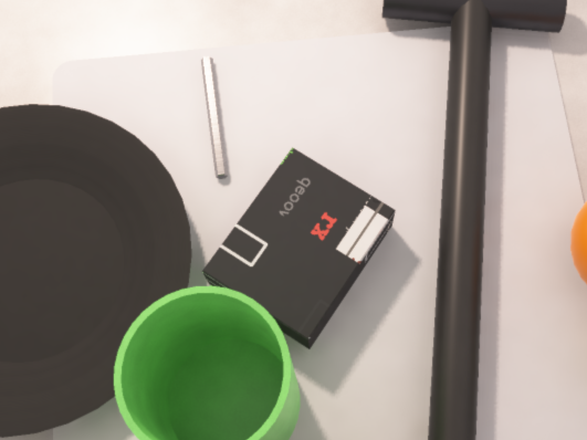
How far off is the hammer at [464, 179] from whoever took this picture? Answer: Roughly 18.3 inches
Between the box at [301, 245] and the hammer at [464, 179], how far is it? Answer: Roughly 3.9 inches
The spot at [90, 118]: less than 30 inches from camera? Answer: Yes
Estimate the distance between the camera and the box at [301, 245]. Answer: Roughly 17.8 inches
